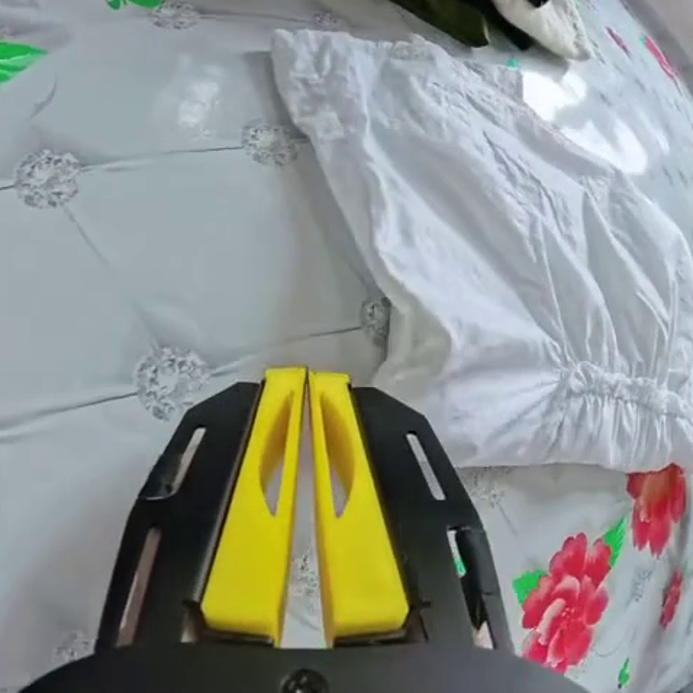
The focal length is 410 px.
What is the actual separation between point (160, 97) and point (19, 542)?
246mm

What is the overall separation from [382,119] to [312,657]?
0.931 feet

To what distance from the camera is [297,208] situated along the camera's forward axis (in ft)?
0.738

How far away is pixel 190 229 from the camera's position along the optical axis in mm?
195

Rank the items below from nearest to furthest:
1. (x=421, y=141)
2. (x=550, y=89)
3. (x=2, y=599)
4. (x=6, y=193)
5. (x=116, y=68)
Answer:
(x=2, y=599) → (x=6, y=193) → (x=116, y=68) → (x=421, y=141) → (x=550, y=89)

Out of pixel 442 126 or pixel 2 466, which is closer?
pixel 2 466

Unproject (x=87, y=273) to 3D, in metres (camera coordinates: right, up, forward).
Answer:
(-0.123, 0.037, 0.169)

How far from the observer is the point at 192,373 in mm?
185

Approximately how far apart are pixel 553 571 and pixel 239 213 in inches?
13.49

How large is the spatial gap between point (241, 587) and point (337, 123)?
24.6 cm

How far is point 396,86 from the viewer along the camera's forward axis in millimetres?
260

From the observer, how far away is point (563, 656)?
269 mm

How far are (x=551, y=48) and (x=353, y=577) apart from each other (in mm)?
591

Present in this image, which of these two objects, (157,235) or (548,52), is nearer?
(157,235)

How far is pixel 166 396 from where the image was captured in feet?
0.583

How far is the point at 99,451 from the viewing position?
0.159 meters

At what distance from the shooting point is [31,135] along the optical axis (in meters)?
0.161

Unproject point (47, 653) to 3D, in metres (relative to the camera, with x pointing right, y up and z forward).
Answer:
(-0.138, -0.142, 0.122)

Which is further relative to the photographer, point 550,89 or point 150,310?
point 550,89

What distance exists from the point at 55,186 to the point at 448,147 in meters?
0.237

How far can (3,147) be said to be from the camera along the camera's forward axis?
0.153 meters

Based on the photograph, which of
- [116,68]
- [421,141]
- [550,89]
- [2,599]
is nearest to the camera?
[2,599]

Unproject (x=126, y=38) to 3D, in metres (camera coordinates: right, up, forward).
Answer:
(-0.134, 0.198, 0.192)
